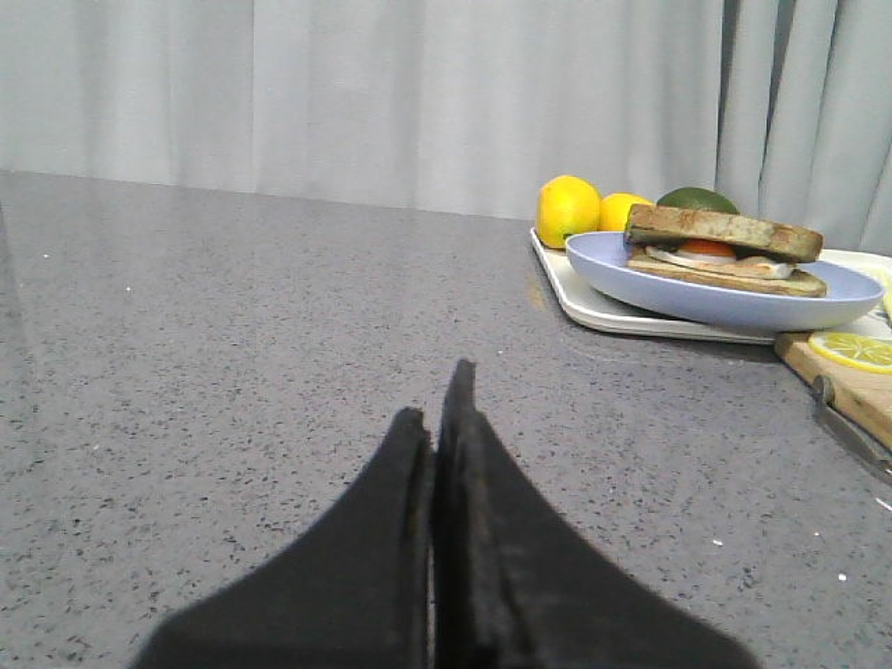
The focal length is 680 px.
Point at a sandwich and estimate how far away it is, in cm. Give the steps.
Position in the image: (735, 251)
Edges: (624, 235), (807, 263)
Size in pixels = sqrt((807 - 624)^2 + (263 - 235)^2) = 185 px
Real size: about 13.7 cm
Depth = focal length * real size / size in pixels = 680 * 13.7 / 185 = 50.4 cm
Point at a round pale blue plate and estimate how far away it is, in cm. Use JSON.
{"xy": [841, 305], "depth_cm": 43.0}
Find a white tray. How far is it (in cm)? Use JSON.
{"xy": [590, 307], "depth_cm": 50.8}
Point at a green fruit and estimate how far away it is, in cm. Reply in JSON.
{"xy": [686, 198], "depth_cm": 65.8}
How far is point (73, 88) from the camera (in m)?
0.75
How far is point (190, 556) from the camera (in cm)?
23.3
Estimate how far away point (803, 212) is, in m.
0.79
